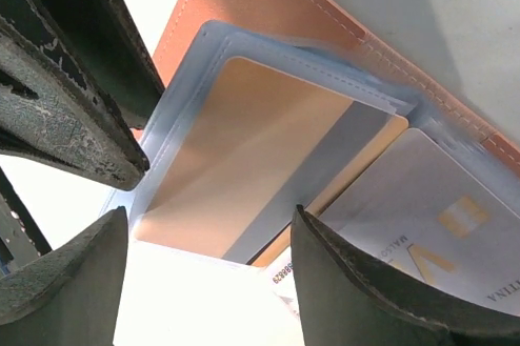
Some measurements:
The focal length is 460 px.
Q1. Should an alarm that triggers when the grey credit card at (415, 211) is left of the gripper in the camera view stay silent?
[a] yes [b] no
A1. a

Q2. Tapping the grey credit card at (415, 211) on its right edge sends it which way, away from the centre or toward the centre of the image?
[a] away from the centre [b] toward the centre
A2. b

